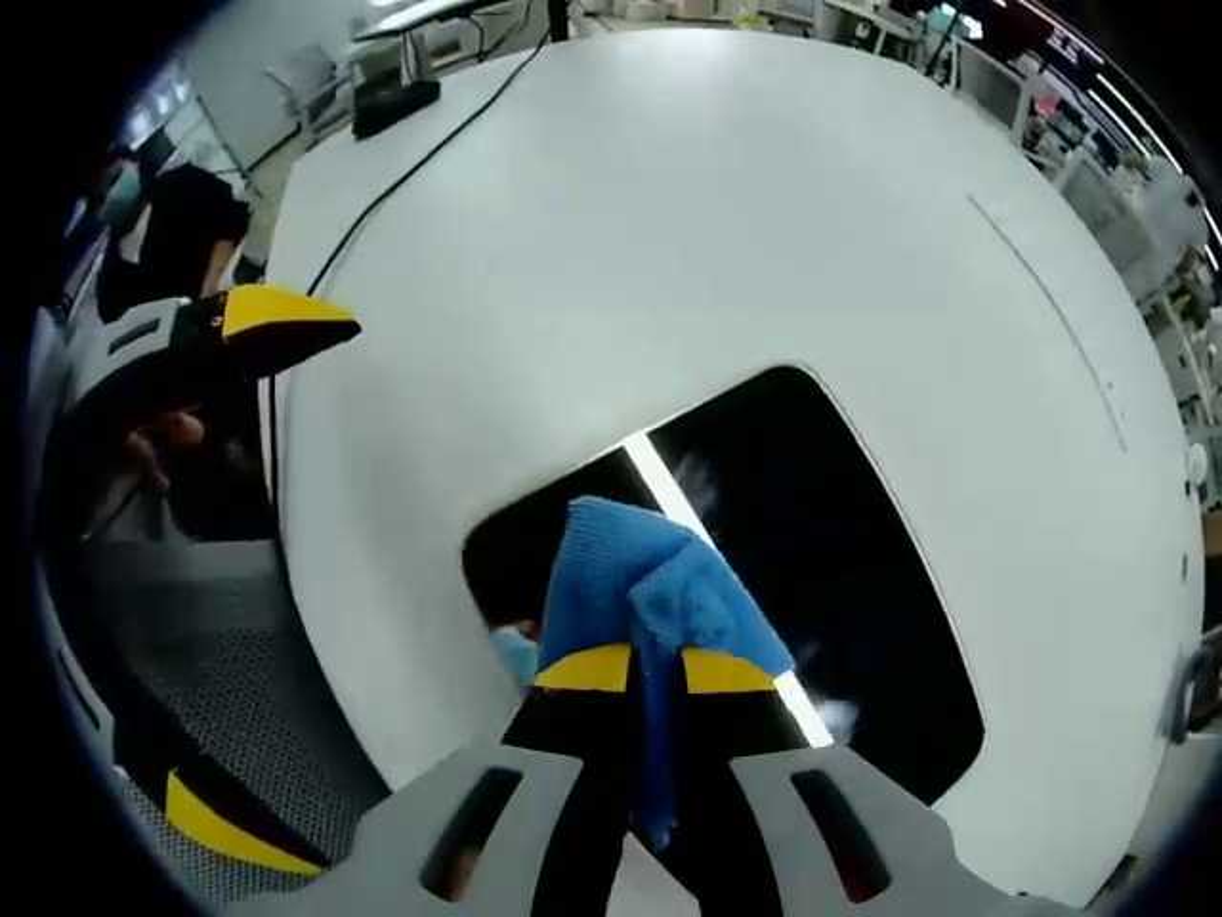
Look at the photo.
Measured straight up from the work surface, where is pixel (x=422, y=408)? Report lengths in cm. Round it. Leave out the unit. 0
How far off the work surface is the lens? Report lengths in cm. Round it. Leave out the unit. 15
